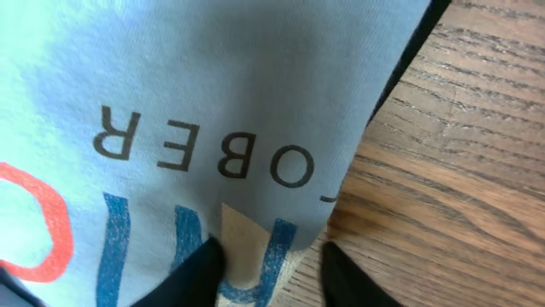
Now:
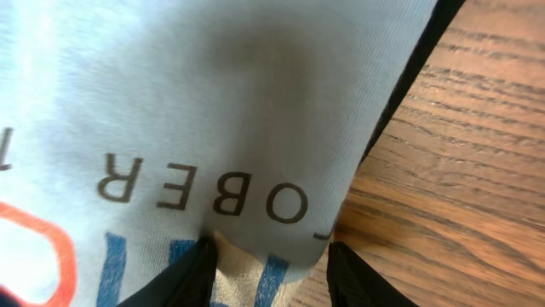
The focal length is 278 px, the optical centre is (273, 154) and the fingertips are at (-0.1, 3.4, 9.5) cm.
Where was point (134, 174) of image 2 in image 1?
[131, 130]
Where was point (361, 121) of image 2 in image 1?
[373, 77]
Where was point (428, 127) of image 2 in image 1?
[436, 91]
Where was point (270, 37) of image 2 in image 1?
out of view
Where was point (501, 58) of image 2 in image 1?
[518, 17]
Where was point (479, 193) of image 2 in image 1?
[483, 160]
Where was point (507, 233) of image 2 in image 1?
[507, 201]
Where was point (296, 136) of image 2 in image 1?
[301, 93]
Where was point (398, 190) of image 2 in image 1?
[402, 156]
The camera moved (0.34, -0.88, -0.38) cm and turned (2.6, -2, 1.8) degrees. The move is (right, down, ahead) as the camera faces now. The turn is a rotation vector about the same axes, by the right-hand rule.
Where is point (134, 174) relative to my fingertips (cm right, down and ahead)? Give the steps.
Match in image 1: (131, 130)
Lens distortion: small
Corrected for the turn = (131, 130) rotated by (-2.6, 2, -1.8) degrees = (143, 147)
Disparity in y = 147 - 174 = -27 px
Pixels from centre = 147 - 154 = -7 px
Depth = (focal length × move down - pixels from centre × move ahead) / disparity = (278 × (-0.88) - (-7) × (-0.38)) / (-27) = (-244.64 - 2.66) / (-27) = -247.3 / (-27) = 9.2 cm
Right of the camera = (x - centre x) × depth / focal length = (134 - 273) × 9.2 / 278 = -4.6 cm
Down from the camera = (y - centre y) × depth / focal length = (174 - 154) × 9.2 / 278 = 0.7 cm
From the fingertips = (right, down, depth) - fingertips = (-4.6, 0.7, 9.2) - (-0.1, 3.4, 9.5) = (-4.5, -2.7, -0.3) cm
If I closed now, would that point be between the fingertips? no
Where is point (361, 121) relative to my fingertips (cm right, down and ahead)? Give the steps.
Match in image 1: (373, 77)
Lens distortion: small
Corrected for the turn = (373, 77) rotated by (-2.6, 2, -1.8) degrees = (381, 86)
Disparity in y = 86 - 121 = -35 px
Pixels from centre = 86 - 154 = -68 px
Depth = (focal length × move down - pixels from centre × move ahead) / disparity = (278 × (-0.88) - (-68) × (-0.38)) / (-35) = (-244.64 - 25.84) / (-35) = -270.48 / (-35) = 7.7 cm
Right of the camera = (x - centre x) × depth / focal length = (361 - 273) × 7.7 / 278 = 2.4 cm
Down from the camera = (y - centre y) × depth / focal length = (121 - 154) × 7.7 / 278 = -0.9 cm
From the fingertips = (right, down, depth) - fingertips = (2.4, -0.9, 7.7) - (-0.1, 3.4, 9.5) = (2.5, -4.3, -1.8) cm
If I closed now, would that point be between the fingertips? no
